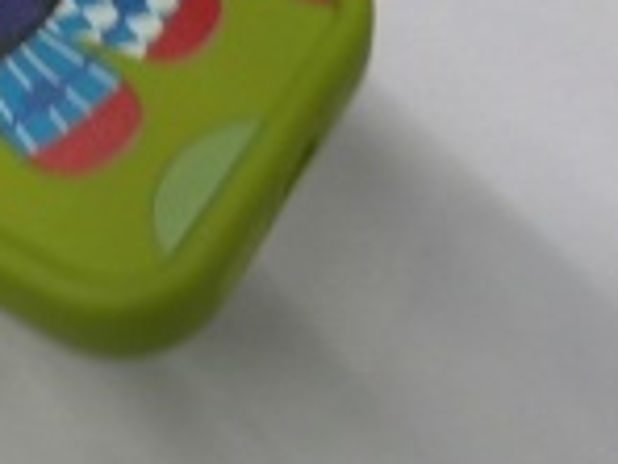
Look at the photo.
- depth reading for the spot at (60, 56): 12.5 centimetres
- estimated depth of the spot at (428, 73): 21.5 centimetres
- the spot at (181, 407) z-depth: 17.1 centimetres
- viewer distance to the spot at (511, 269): 18.8 centimetres
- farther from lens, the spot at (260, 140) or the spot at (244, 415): The spot at (244, 415)
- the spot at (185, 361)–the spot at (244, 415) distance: 1.6 centimetres
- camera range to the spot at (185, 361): 17.6 centimetres
